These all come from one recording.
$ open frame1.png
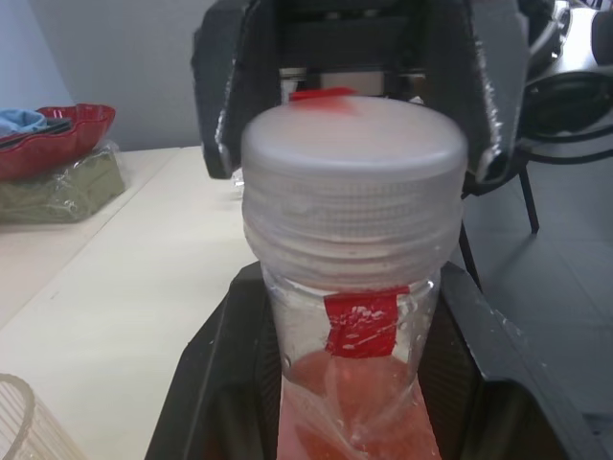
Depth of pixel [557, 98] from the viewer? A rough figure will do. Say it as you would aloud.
twenty-two centimetres
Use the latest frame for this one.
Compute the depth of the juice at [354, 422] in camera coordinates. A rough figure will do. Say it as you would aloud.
seven centimetres
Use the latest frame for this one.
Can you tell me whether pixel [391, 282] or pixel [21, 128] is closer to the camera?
pixel [391, 282]
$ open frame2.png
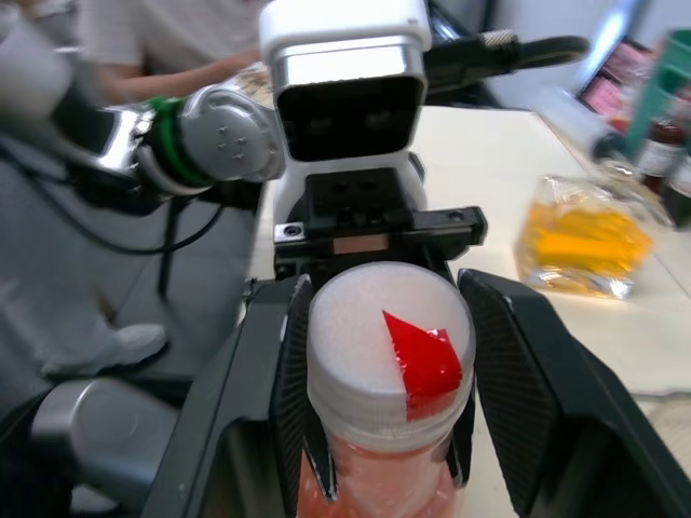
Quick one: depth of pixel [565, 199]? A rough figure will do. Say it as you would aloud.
thirty-four centimetres
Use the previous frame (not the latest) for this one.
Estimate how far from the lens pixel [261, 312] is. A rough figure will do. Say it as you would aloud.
six centimetres
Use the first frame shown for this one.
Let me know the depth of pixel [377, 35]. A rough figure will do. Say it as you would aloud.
ten centimetres
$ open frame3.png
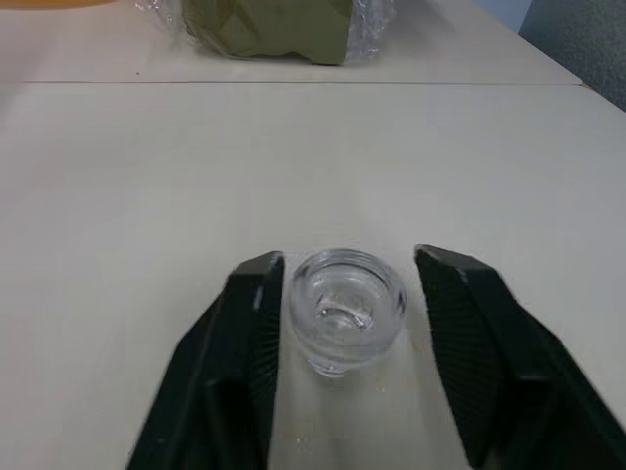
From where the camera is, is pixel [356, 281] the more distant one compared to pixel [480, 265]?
yes
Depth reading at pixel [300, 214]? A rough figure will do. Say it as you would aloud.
sixteen centimetres
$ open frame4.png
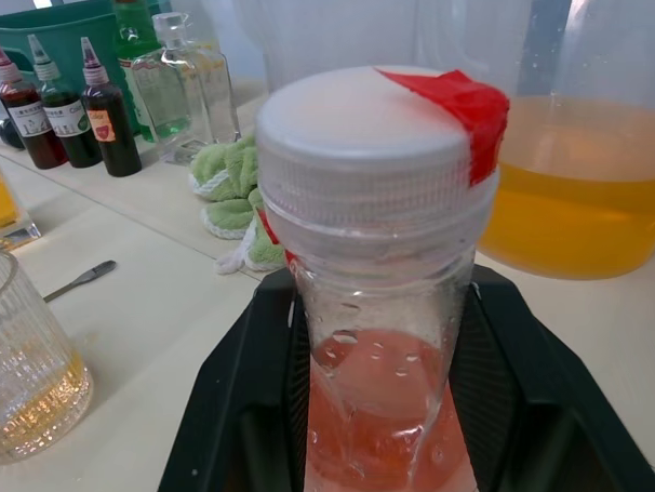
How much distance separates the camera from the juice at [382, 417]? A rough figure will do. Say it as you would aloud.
nine centimetres
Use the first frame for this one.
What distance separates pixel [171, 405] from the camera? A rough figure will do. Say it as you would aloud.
six centimetres
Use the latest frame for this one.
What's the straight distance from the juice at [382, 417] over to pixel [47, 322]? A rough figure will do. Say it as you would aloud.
twenty-one centimetres
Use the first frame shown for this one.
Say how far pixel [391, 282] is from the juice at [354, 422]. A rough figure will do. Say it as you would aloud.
three centimetres
